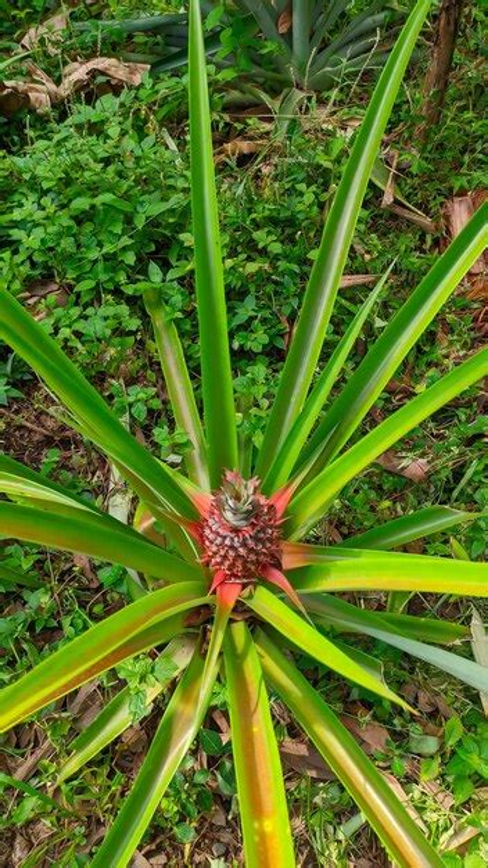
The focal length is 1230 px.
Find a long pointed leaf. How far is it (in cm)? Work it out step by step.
Location: (318, 397)
Endpoints: (268, 488), (390, 269)
Size in the image = sqrt((390 - 268)^2 + (488 - 269)^2) = 251 px
Real size ≈ 25.7 cm
Distance from the camera = focal length * real size / size in the image = 1230 * 25.7 / 251 = 125.9 cm
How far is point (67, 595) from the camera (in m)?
1.538
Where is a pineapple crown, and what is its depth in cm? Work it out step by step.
Location: (239, 499)
Endpoints: (236, 472), (240, 527)
Size in the image = sqrt((240 - 236)^2 + (527 - 472)^2) = 55 px
Real size ≈ 5.5 cm
Distance from the camera = focal length * real size / size in the image = 1230 * 5.5 / 55 = 123.0 cm
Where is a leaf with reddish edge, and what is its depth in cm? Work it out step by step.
Location: (160, 764)
Endpoints: (110, 867), (215, 662)
Size in the image = sqrt((215 - 110)^2 + (867 - 662)^2) = 230 px
Real size ≈ 22.8 cm
Distance from the camera = focal length * real size / size in the image = 1230 * 22.8 / 230 = 121.9 cm
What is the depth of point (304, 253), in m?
1.779
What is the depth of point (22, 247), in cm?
171.6
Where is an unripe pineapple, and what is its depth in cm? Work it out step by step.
Location: (240, 530)
Endpoints: (237, 473), (241, 581)
Size in the image = sqrt((241 - 237)^2 + (581 - 473)^2) = 108 px
Real size ≈ 11.0 cm
Distance from the camera = focal length * real size / size in the image = 1230 * 11.0 / 108 = 125.3 cm
